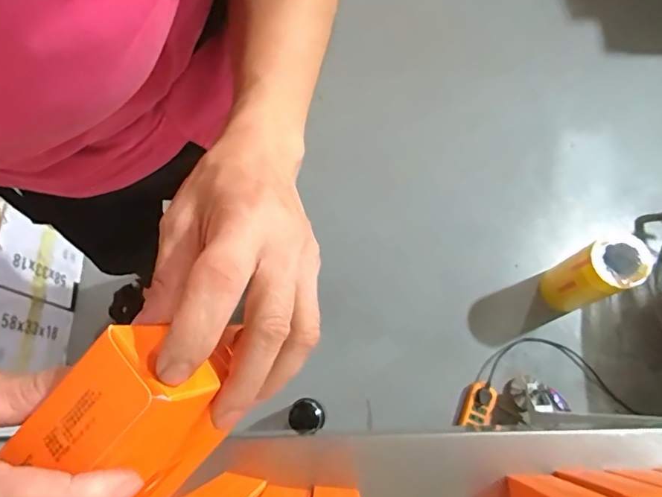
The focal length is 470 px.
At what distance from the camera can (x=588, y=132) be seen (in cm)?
134.7

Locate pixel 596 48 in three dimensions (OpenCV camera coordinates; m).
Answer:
(0.789, -0.595, 1.406)

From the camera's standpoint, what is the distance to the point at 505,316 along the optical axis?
1.289 meters

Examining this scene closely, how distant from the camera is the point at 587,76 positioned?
1.365m

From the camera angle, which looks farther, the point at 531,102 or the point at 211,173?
the point at 531,102

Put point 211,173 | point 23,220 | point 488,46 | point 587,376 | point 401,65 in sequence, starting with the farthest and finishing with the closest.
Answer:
point 401,65 > point 488,46 > point 587,376 > point 23,220 > point 211,173

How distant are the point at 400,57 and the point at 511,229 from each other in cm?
71.4

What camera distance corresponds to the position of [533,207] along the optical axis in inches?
53.02

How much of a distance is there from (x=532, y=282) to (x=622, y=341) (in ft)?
0.803

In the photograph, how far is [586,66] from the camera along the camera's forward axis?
1373mm

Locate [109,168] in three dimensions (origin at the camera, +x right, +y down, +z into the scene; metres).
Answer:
(-0.176, -0.064, 0.368)

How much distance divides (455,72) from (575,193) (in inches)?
21.40

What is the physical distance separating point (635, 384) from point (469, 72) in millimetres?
1002

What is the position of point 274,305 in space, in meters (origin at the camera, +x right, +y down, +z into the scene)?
(-0.024, 0.024, 0.197)

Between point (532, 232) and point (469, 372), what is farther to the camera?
point (532, 232)

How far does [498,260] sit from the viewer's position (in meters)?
1.316

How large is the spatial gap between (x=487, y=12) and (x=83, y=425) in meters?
1.640

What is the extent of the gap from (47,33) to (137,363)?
125 mm

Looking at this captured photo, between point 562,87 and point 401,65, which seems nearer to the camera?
point 562,87

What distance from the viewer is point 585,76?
136.7 centimetres

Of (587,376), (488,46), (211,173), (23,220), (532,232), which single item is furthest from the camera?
(488,46)

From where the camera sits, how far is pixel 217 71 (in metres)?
0.371

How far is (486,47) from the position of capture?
1.464 meters
